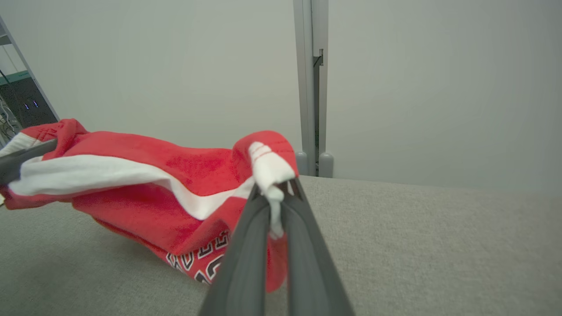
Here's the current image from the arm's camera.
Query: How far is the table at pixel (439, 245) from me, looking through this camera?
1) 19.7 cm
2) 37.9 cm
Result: 1) 19.7 cm
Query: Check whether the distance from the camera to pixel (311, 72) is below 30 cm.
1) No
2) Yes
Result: 1) No
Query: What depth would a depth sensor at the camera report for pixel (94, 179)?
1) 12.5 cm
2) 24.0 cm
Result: 1) 12.5 cm
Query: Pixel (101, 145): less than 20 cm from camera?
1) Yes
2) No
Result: 1) Yes
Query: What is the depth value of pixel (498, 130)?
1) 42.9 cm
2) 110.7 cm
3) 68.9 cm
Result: 1) 42.9 cm
